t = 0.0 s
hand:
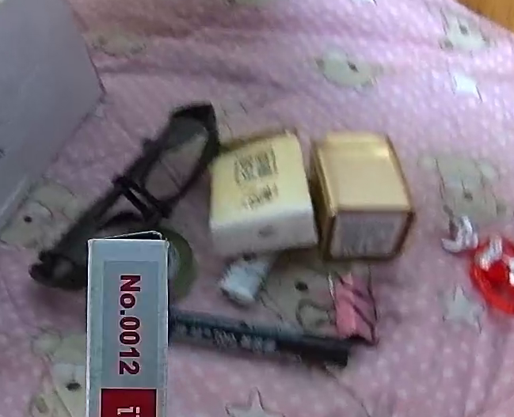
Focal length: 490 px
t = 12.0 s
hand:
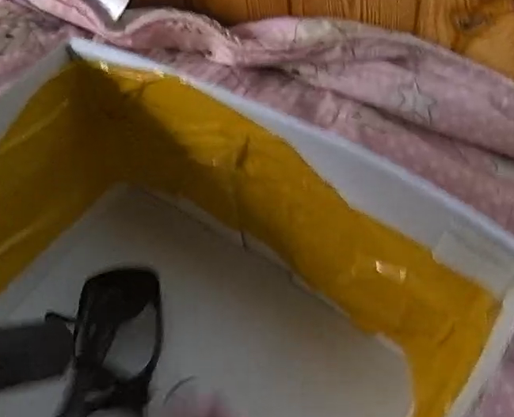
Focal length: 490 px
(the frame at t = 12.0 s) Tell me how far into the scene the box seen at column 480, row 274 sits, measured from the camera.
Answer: 0.16 m
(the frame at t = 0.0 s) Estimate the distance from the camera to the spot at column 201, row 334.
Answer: 0.23 m
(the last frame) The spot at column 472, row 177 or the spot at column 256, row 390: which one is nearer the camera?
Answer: the spot at column 256, row 390
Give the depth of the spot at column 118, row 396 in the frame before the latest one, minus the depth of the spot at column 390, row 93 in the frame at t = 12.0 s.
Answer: -0.24 m
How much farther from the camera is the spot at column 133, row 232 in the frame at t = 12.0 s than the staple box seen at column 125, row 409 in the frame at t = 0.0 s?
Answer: 0.21 m
